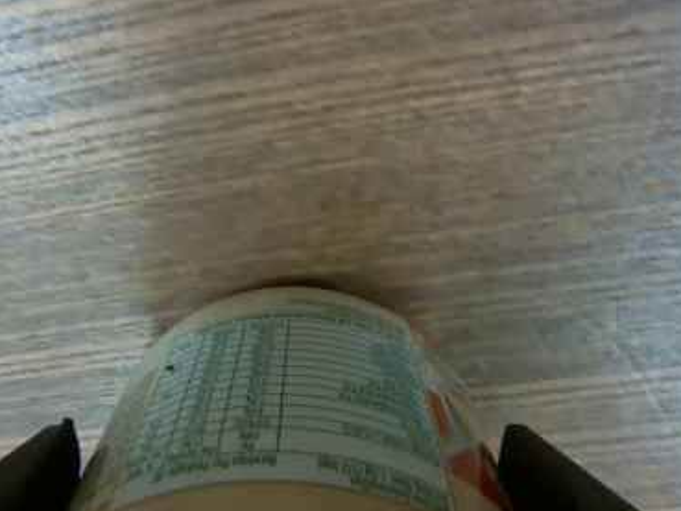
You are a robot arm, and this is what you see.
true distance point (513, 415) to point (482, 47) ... 7.1 cm
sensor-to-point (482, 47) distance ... 9.4 cm
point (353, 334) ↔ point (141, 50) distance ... 5.6 cm
